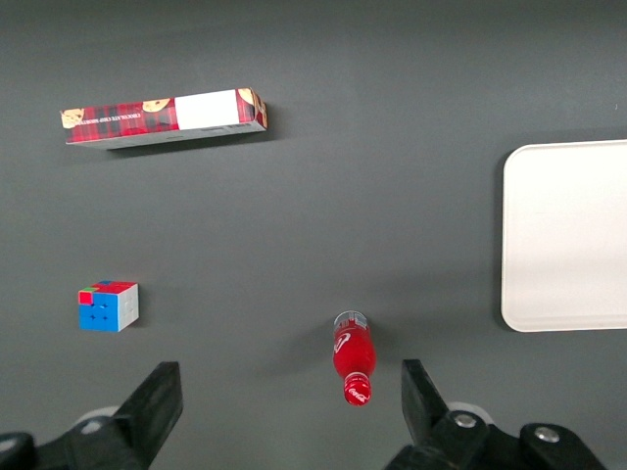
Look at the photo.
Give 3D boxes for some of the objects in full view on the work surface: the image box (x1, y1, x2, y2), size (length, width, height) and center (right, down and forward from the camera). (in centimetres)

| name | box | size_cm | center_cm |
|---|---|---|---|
| red bottle | [333, 310, 376, 406] | [5.1, 4.8, 16.7] | [5.0, 14.3, 47.7] |
| red cookie box | [61, 88, 267, 149] | [23.6, 5.0, 8.5] | [-17.8, -14.4, 49.2] |
| Rubik's cube | [78, 280, 139, 332] | [6.5, 6.4, 5.4] | [-28.7, 9.6, 54.1] |

